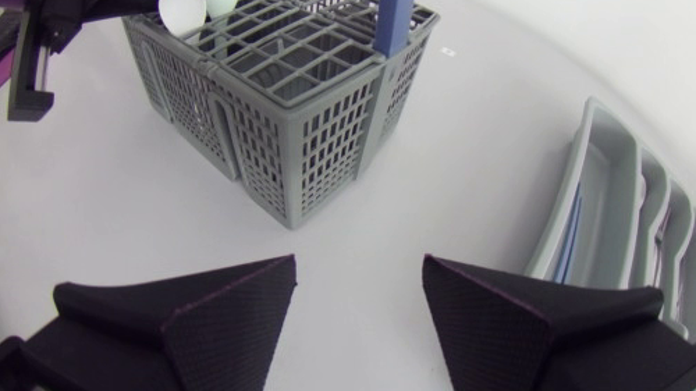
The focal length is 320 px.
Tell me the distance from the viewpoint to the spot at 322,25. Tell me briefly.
It's roughly 15.9 centimetres from the lens.
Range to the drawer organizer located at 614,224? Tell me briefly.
Estimated at 22.7 centimetres.
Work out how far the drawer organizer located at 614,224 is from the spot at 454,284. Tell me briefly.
I get 26.4 centimetres.
